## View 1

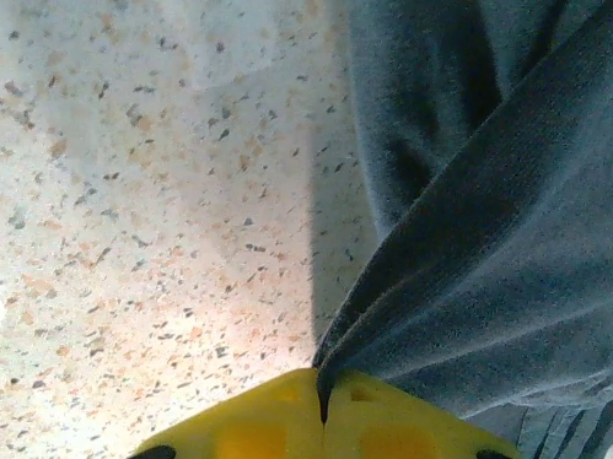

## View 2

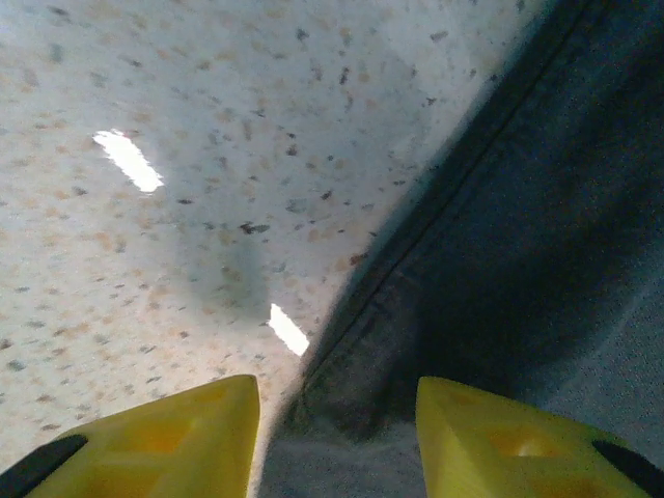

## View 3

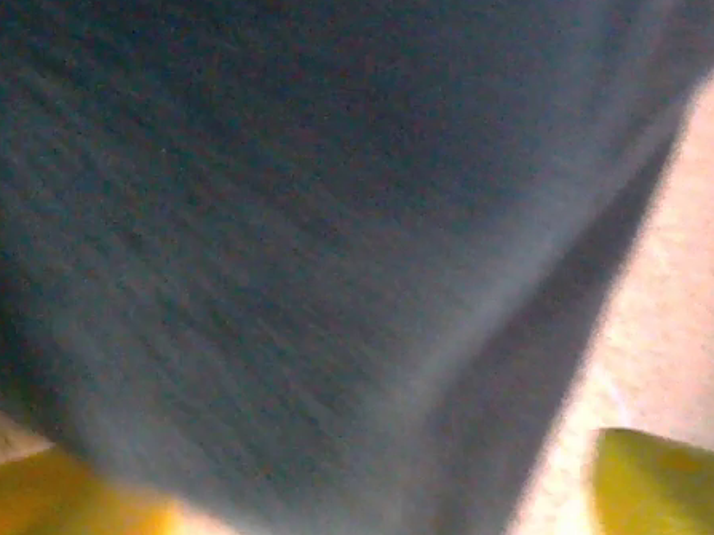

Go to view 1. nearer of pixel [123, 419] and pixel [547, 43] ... pixel [547, 43]
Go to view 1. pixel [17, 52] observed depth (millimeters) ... 88
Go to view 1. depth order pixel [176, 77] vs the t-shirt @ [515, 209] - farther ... t-shirt @ [515, 209]
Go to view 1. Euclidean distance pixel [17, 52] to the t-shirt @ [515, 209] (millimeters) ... 120
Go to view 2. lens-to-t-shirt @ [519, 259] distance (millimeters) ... 99
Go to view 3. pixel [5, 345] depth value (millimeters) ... 87
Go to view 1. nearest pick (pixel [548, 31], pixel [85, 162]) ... pixel [85, 162]
